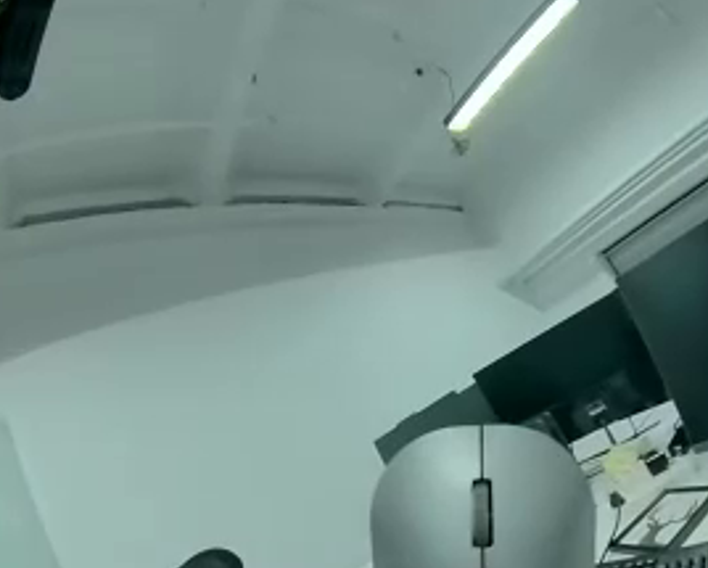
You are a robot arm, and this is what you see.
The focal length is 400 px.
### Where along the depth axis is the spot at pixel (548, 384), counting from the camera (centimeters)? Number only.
111.6

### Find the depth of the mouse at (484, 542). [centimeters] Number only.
7.3

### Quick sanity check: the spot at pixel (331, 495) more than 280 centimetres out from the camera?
No

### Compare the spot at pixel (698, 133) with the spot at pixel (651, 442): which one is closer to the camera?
spot at pixel (651, 442)

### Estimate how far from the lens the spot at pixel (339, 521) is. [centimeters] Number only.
206.9

